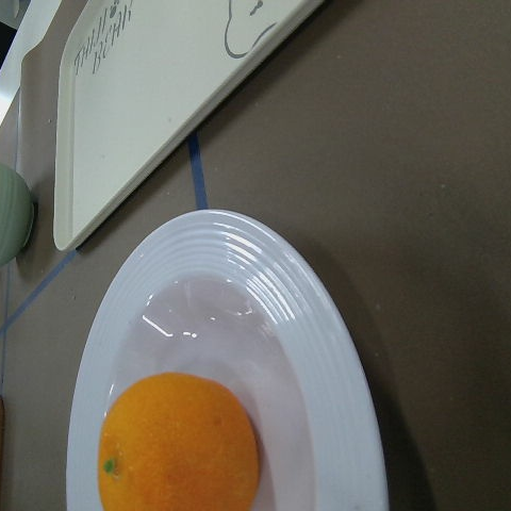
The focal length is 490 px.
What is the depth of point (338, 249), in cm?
20.6
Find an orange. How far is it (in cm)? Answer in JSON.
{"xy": [177, 446], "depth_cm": 19.1}
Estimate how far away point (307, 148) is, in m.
0.233
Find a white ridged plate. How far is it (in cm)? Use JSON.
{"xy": [215, 298], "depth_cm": 23.1}
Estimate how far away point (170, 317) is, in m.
0.259
